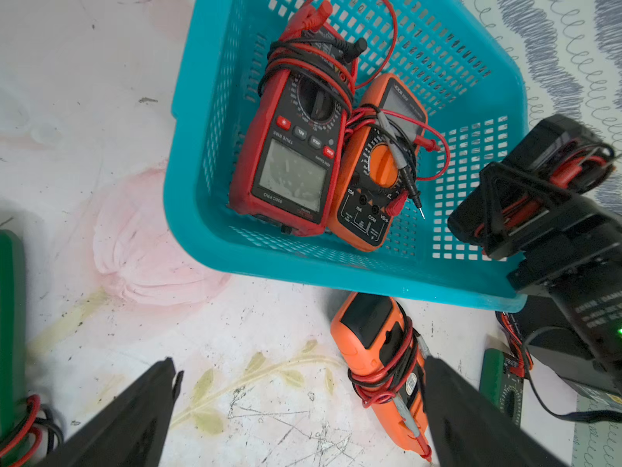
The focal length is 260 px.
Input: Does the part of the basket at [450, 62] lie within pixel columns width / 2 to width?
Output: yes
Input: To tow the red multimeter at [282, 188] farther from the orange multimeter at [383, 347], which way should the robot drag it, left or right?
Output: left
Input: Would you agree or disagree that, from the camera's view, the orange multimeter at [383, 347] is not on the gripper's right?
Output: disagree
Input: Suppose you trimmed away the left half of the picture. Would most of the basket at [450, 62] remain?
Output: yes
